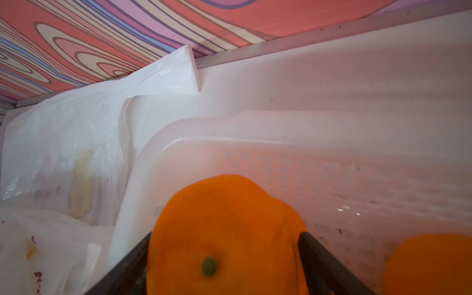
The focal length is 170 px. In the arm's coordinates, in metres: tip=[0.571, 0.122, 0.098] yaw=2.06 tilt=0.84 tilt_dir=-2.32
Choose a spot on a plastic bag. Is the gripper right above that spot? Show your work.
Plastic bag: pixel (66, 158)
Spot straight below the gripper: (229, 241)
Gap right in the image: about -0.340 m
Gap up in the image: about 0.091 m
Image right, in the arm's axes = (cos(yaw), sin(yaw)) = (cos(2.06), sin(2.06)) = (-0.470, 0.883)
Image up, in the arm's axes = (-sin(yaw), cos(yaw)) = (-0.883, -0.470)
Move = gap right * image right + gap up * image up = -0.340 * (-0.470, 0.883) + 0.091 * (-0.883, -0.470) = (0.079, -0.343) m
Goal = tip + move = (0.571, 0.122) + (0.079, -0.343) = (0.650, -0.221) m
Distance to move = sqrt(0.079^2 + (-0.343)^2) = 0.352 m
Lined up (within 0.02 m)? 0.352 >= 0.02, so no
